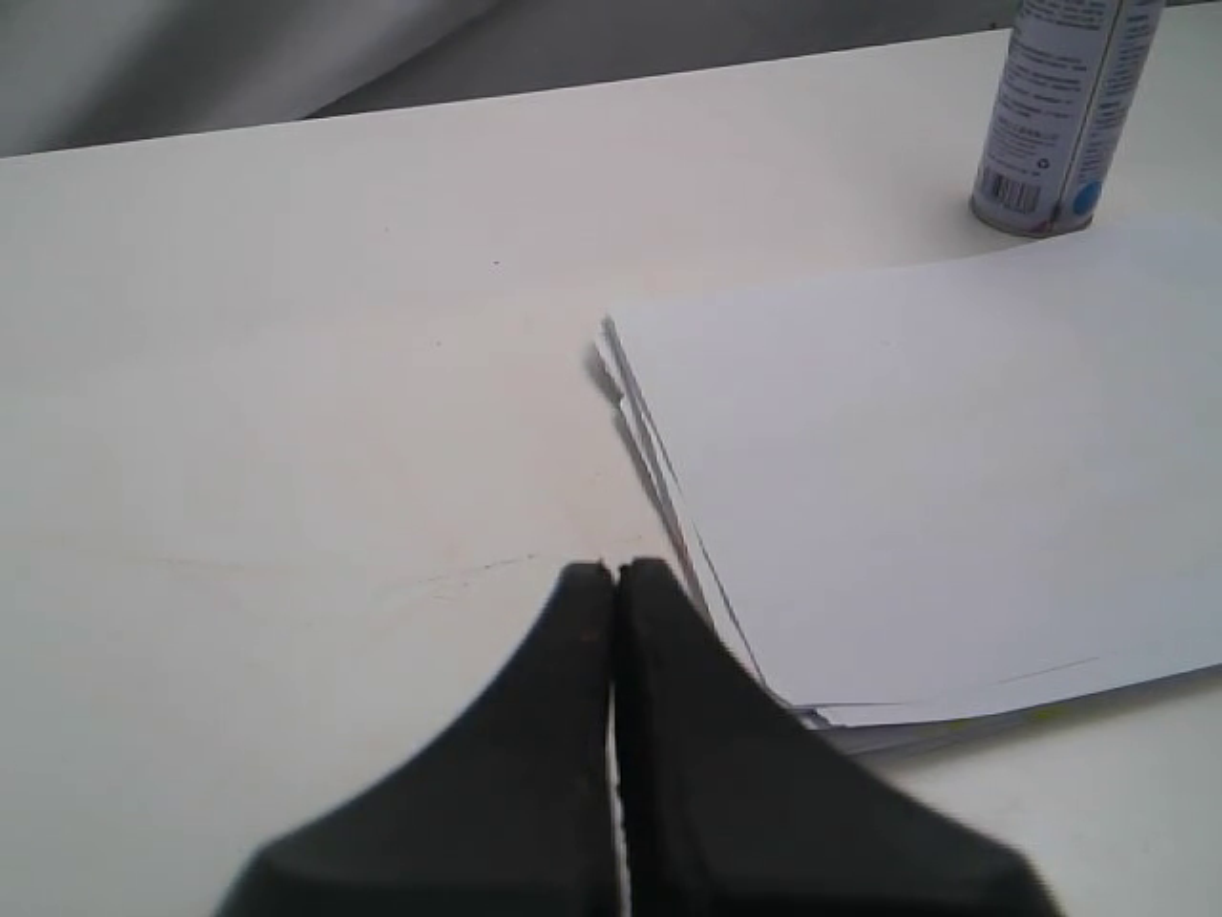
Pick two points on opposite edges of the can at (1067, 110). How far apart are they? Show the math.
Physical span ≈ 5.8 cm
Edge pixels: (1000, 88), (1121, 128)
Span in pixels = √((1121 − 1000)² + (128 − 88)²) = 127 px
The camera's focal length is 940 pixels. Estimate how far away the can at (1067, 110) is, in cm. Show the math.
Depth = focal length × physical span ÷ span in pixels = 940 × 5.8 ÷ 127 = 42.9 cm
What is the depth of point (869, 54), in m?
0.68
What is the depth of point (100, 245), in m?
0.50
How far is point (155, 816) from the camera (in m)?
0.26
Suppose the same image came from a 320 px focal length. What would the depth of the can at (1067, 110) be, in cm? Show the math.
Depth = focal length × physical span ÷ span in pixels = 320 × 5.8 ÷ 127 = 14.6 cm
